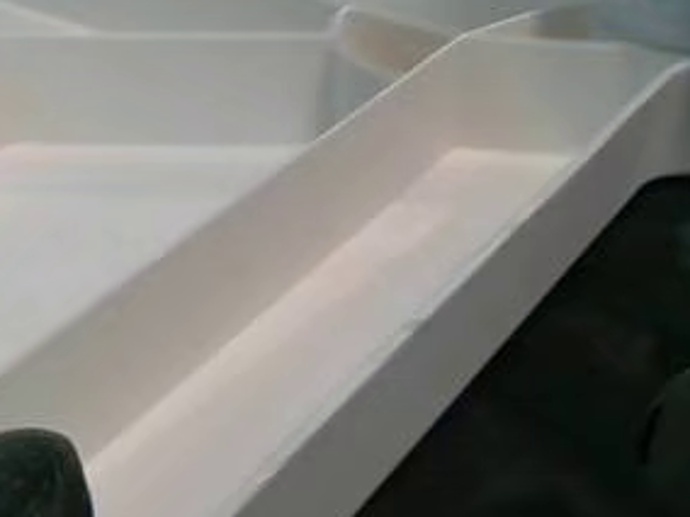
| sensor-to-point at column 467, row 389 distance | 20.2 cm |
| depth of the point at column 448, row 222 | 24.3 cm |
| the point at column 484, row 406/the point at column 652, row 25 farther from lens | The point at column 652, row 25 |
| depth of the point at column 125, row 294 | 18.2 cm |
